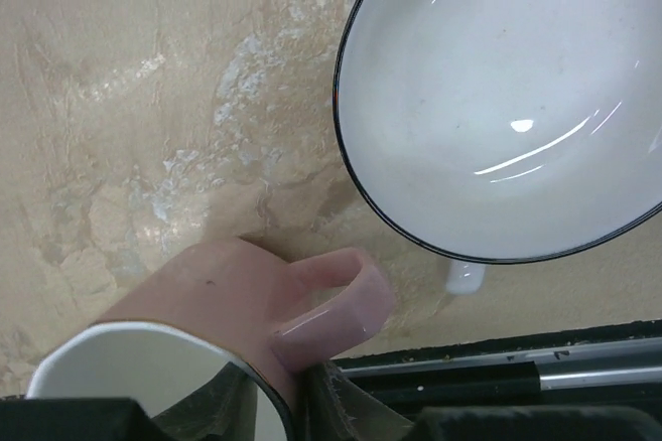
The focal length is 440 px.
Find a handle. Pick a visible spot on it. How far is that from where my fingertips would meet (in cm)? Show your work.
Where the fingertips would meet: at (281, 355), depth ≈ 14.6 cm
Handle: at (333, 327), depth ≈ 12.6 cm
Ahead = object depth - fingertip depth = 12.6 - 14.6 = -2.0 cm
Right of the fingertips ≈ 1.5 cm
Down from the fingertips ≈ -1.3 cm
Distance = √(ahead² + right² + down²) = √((-2.0)² + 1.5² + (-1.3)²) = 2.8 cm
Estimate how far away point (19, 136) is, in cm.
21.4
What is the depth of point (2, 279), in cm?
26.9
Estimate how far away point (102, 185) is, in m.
0.220
